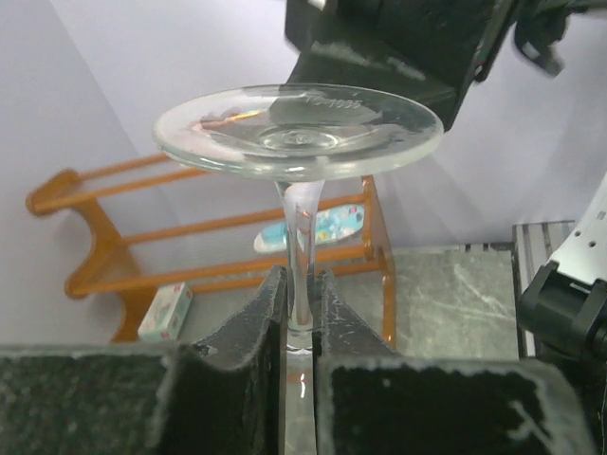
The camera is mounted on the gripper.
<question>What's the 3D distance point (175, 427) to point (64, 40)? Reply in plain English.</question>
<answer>34.9 inches</answer>
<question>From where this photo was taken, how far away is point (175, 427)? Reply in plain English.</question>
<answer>Roughly 1.3 inches.</answer>
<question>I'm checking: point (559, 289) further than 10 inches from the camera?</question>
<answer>Yep</answer>
